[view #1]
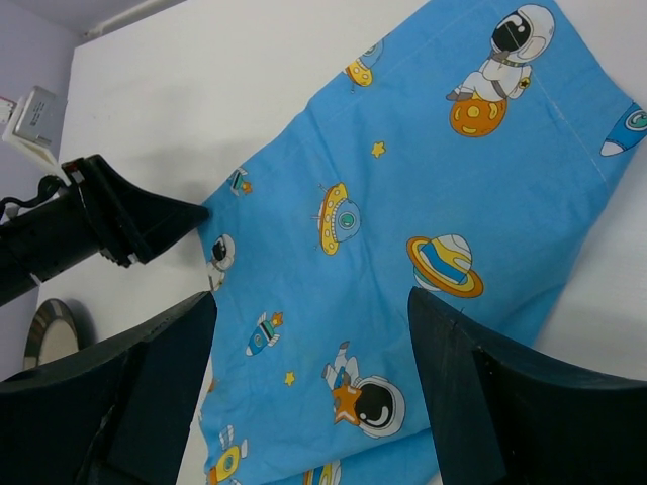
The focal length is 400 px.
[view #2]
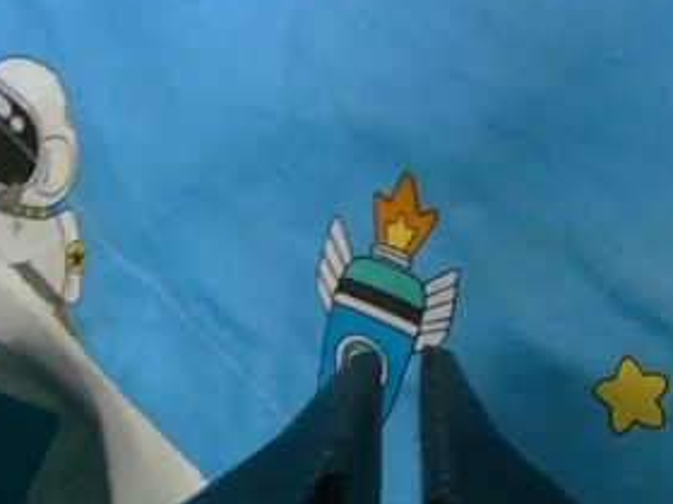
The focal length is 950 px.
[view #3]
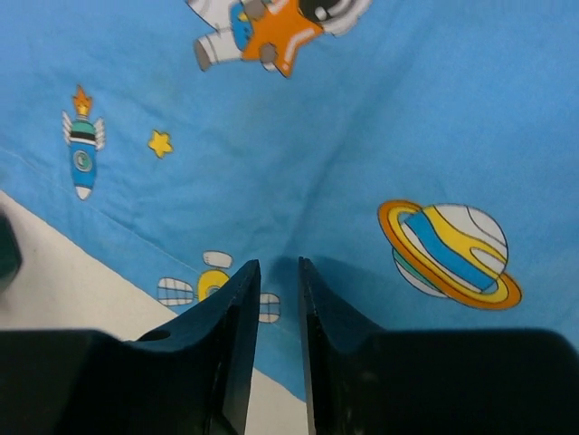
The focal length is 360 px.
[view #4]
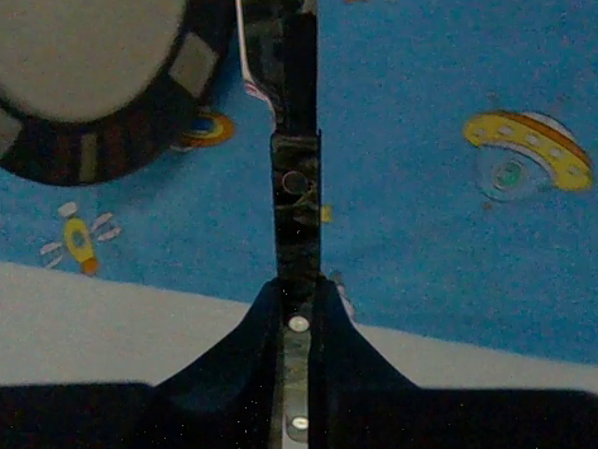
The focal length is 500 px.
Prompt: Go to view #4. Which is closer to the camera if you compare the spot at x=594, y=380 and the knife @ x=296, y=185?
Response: the knife @ x=296, y=185

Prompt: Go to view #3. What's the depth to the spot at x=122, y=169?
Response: 18.2 cm

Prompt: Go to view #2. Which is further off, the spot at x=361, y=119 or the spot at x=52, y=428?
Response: the spot at x=52, y=428

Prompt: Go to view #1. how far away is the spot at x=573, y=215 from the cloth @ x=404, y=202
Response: 10.5 cm

